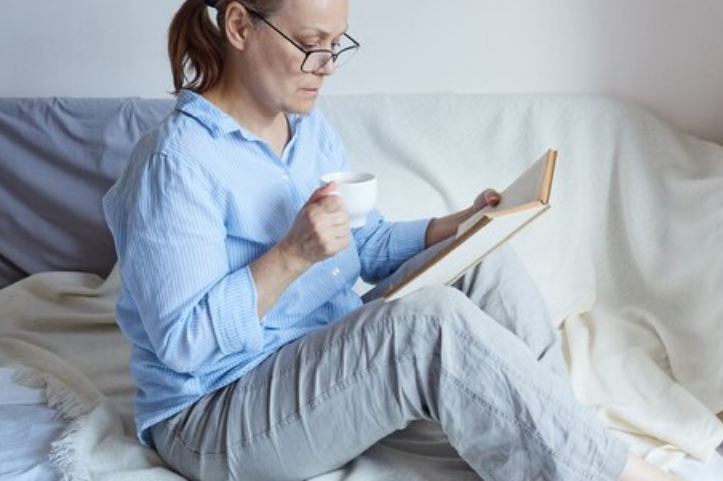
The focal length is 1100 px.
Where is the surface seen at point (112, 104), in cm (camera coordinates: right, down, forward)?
(-50, -27, 222)

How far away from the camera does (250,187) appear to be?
144 centimetres

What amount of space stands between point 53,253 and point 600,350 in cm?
110

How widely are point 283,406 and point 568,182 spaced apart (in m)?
1.06

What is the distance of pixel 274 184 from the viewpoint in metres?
1.48

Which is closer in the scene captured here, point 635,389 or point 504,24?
point 635,389

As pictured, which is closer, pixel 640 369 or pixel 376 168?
pixel 640 369

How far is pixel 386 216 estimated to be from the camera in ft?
6.96

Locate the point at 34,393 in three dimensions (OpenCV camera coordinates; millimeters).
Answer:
(-508, 239, 1725)

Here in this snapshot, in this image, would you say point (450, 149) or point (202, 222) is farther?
point (450, 149)

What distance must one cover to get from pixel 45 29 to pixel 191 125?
3.33 ft

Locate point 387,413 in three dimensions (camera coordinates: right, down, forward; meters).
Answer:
(0.03, 0.21, 1.34)

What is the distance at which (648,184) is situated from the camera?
2196 mm

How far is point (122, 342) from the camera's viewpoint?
1979mm

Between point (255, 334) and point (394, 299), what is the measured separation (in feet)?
0.59

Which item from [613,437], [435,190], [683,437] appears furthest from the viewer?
[435,190]

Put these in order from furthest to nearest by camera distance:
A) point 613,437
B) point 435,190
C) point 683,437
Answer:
point 435,190 → point 683,437 → point 613,437

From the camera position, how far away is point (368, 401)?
1327 millimetres

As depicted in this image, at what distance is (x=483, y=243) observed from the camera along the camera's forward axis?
1.38 metres

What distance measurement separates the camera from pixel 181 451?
4.72 ft

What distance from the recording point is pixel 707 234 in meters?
1.98

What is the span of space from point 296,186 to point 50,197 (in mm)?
846

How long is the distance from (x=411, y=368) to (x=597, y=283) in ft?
2.98
